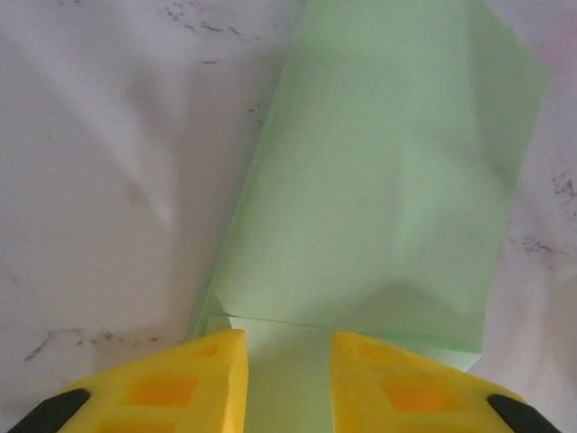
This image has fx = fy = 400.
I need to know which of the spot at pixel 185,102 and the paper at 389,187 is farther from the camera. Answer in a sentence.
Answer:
In this photo, of the spot at pixel 185,102 and the paper at 389,187, the more distant one is the paper at 389,187.
